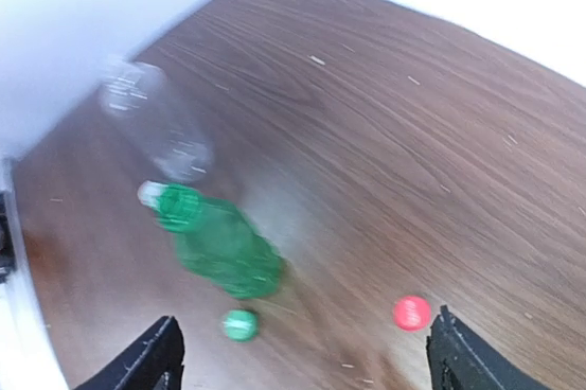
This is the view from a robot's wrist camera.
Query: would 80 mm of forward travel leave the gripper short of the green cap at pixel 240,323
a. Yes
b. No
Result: a
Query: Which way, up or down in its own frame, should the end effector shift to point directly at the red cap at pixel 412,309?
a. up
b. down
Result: b
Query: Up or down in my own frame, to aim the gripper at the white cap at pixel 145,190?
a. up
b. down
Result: b
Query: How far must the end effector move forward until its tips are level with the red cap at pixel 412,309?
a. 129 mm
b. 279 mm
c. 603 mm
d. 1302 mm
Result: a
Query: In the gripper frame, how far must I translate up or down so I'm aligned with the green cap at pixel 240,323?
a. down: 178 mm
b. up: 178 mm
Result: a
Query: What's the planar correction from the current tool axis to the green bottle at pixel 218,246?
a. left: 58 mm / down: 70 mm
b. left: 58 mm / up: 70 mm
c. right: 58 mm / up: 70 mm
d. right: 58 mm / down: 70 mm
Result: a
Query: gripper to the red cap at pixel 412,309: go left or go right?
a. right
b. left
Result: a
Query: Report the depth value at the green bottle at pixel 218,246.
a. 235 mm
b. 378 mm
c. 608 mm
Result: a
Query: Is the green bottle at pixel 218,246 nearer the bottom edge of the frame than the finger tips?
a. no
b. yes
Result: a
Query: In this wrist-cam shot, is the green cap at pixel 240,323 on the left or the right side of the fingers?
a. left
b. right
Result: a
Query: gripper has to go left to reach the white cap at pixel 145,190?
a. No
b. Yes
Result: b
